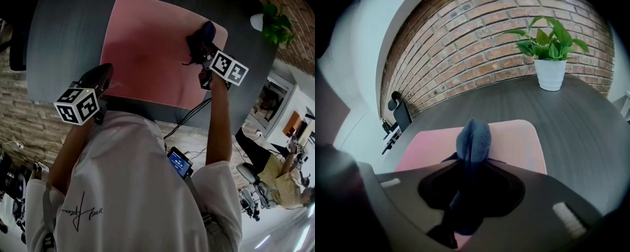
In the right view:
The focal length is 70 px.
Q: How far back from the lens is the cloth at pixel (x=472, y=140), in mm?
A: about 107mm
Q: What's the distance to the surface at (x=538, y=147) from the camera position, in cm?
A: about 9.2cm
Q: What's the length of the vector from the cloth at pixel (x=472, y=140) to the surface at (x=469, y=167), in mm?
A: about 38mm
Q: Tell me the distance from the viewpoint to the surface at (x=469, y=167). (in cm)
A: about 9.3cm
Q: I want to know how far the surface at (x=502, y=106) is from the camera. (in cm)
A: about 20.2cm
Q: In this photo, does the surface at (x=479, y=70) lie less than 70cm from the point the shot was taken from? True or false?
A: true
